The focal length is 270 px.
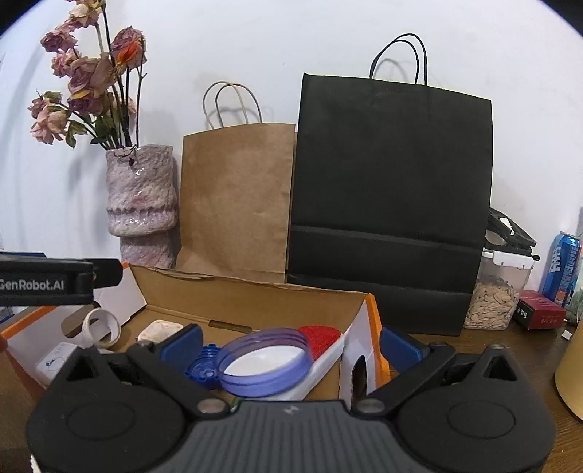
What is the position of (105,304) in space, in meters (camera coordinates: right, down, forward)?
(-0.235, 0.052, 0.277)

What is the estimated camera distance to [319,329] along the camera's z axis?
278 millimetres

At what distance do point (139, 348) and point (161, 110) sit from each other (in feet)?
1.707

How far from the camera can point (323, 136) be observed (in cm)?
29.6

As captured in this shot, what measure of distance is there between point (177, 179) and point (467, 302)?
1.678ft

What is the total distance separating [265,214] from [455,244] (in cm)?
25.6

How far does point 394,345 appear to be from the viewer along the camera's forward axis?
0.382 ft

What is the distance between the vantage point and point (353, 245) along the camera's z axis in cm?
32.2

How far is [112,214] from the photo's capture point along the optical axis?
1.217 feet

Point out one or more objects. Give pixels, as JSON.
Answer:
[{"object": "blue can", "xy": [563, 267]}, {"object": "red packet", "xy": [539, 312]}, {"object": "blue cap", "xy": [204, 366]}]

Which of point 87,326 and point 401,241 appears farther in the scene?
point 401,241

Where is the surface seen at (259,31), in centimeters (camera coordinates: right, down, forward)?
(-5.8, -41.0, 34.4)

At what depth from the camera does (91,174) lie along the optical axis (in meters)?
0.509

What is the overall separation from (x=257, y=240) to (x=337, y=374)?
213mm

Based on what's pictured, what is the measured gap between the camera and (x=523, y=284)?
0.292m

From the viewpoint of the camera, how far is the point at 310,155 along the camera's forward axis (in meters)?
0.304

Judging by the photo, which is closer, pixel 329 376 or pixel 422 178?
pixel 329 376
